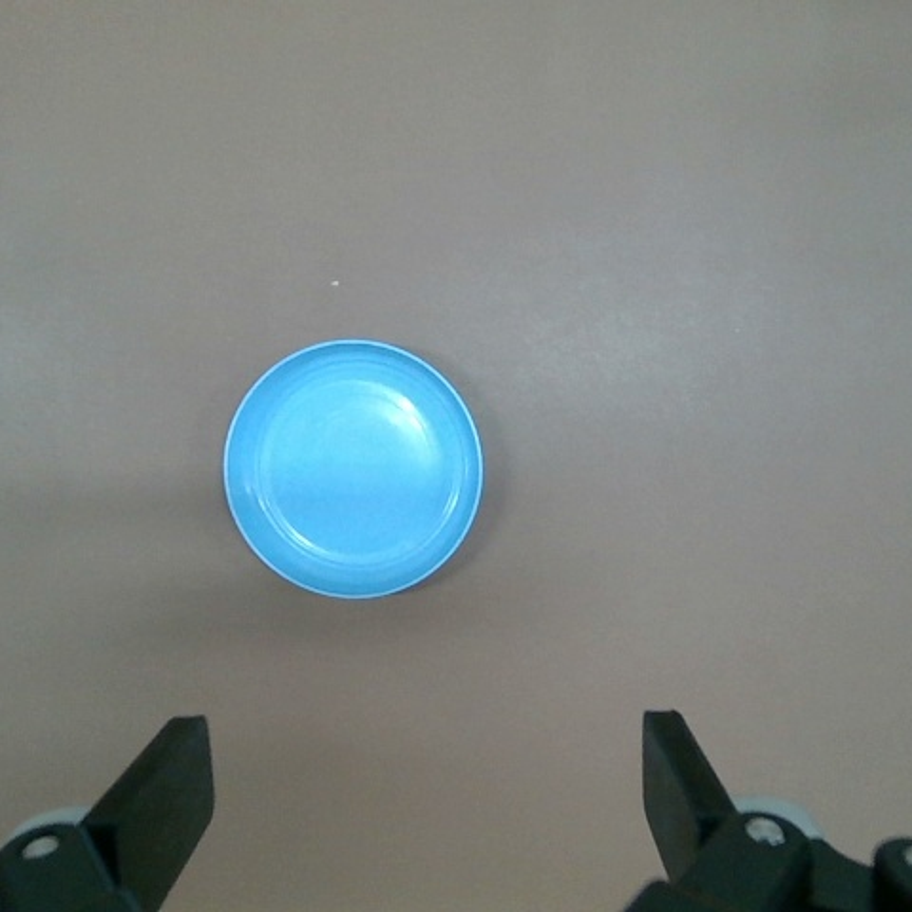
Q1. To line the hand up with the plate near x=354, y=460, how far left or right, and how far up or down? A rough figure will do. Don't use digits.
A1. Three inches left, zero inches up

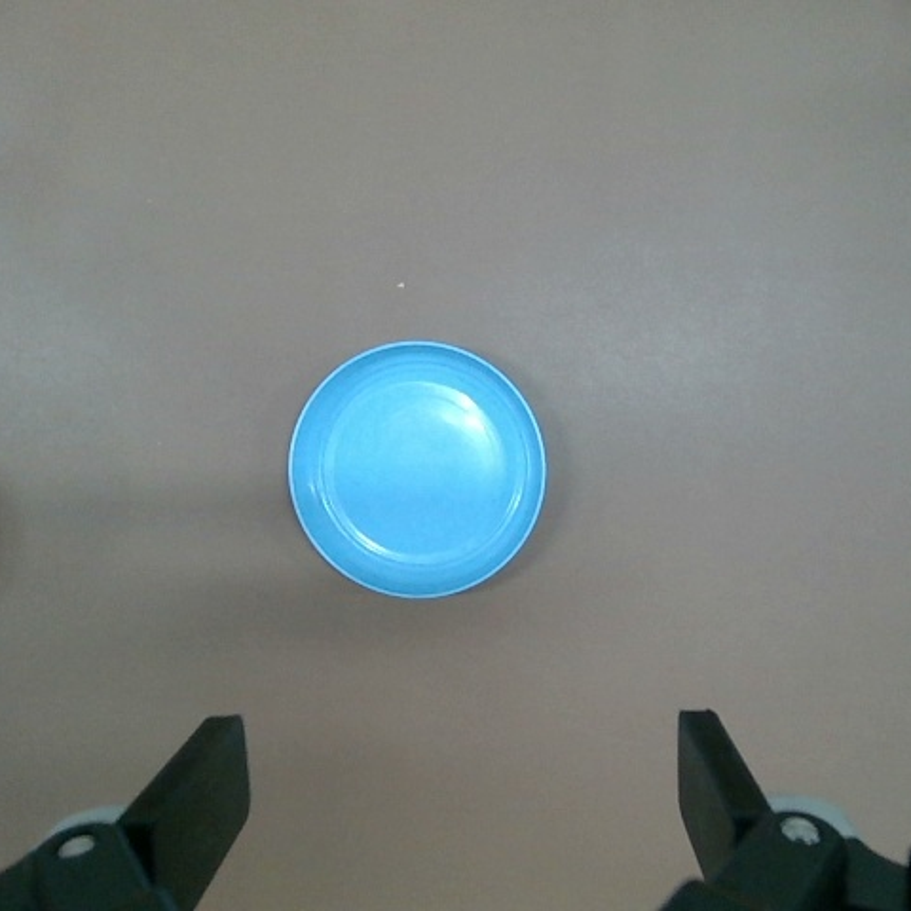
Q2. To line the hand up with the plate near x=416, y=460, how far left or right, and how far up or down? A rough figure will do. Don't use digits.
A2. Two inches left, zero inches up

